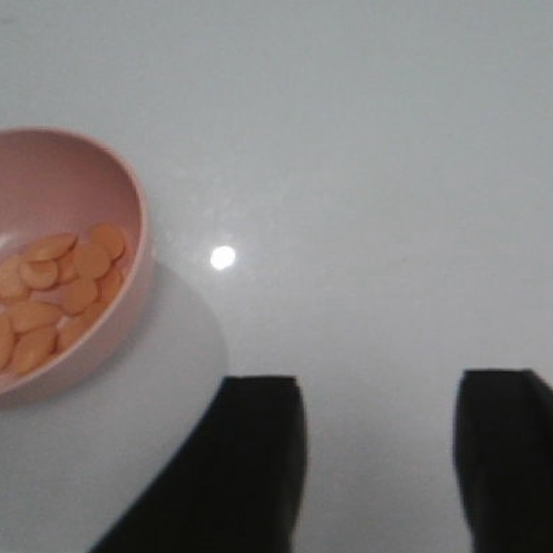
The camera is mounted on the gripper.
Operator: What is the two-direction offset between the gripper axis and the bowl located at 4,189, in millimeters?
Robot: 178 mm to the left; 23 mm down
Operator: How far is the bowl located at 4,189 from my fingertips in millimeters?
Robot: 283 mm
